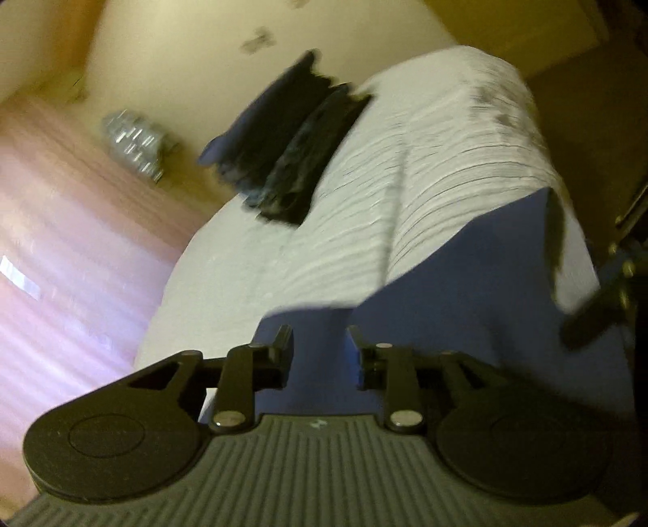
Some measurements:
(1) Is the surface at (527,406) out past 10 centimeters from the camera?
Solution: nope
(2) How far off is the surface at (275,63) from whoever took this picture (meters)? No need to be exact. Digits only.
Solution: 1.57
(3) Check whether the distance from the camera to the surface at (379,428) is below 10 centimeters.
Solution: yep
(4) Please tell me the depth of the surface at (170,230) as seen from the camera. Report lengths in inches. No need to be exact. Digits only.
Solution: 84
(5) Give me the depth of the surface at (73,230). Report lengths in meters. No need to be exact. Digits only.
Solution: 1.63
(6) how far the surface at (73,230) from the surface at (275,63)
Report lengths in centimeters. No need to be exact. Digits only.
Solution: 171
